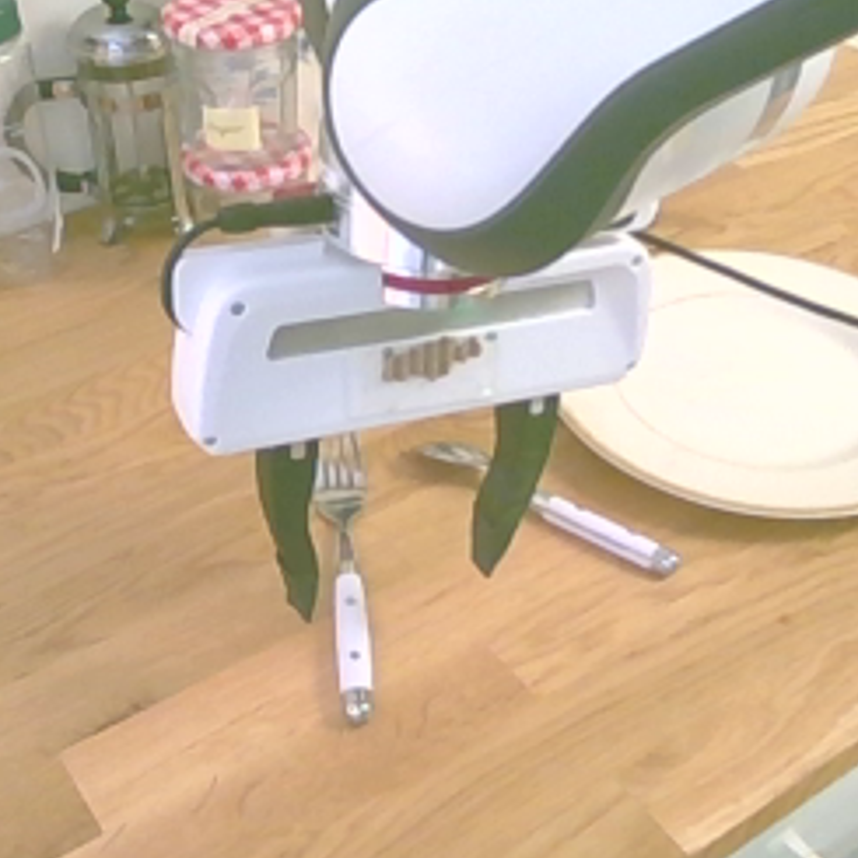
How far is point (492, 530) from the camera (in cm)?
61.4
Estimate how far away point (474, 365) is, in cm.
55.1
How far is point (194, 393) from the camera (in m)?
0.51
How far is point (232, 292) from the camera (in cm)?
49.4
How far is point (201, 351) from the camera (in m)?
0.50
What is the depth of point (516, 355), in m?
0.56
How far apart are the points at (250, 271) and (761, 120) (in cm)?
18.7
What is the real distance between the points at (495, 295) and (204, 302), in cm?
11.8
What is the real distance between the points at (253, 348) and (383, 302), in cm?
5.3
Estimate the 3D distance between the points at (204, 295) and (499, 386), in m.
0.13
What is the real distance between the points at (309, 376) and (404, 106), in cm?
19.2
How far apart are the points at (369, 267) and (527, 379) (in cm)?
9.4
